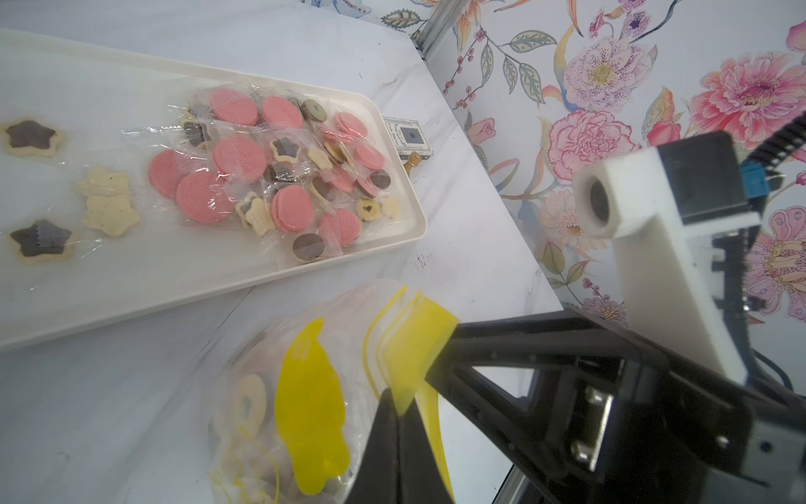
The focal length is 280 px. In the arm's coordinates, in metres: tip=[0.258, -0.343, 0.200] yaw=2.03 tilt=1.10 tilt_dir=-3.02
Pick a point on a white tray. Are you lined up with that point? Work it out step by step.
White tray: at (93, 90)
Where the gripper would land, going straight down: (273, 416)
Gap right in the picture ≈ -0.198 m
Gap up in the picture ≈ 0.225 m
Picture right, in the arm's axes = (cos(yaw), sin(yaw)) = (cos(2.03), sin(2.03)) = (-0.443, 0.896)
Picture up, in the arm's axes = (-sin(yaw), cos(yaw)) = (-0.896, -0.443)
Move = gap right × picture right + gap up × picture up = -0.198 × (-0.443, 0.896) + 0.225 × (-0.896, -0.443) = (-0.114, -0.277) m
Target = tip + move = (0.258, -0.343) + (-0.114, -0.277) = (0.144, -0.620) m
Distance to move = √((-0.114)² + (-0.277)²) = 0.300 m
Lined up (within 0.02 m)? 0.300 ≥ 0.02, so no
